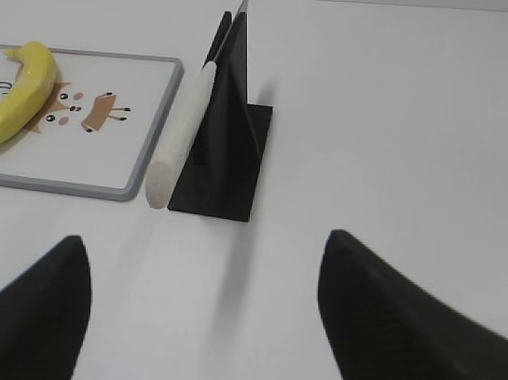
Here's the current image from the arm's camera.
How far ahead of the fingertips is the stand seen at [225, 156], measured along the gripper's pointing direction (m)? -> Roughly 0.284 m ahead of the tips.
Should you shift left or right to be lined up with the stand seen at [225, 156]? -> The stand seen at [225, 156]? right.
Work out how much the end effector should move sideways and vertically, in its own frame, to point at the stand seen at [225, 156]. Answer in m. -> Go 0.022 m right and 0.082 m down.
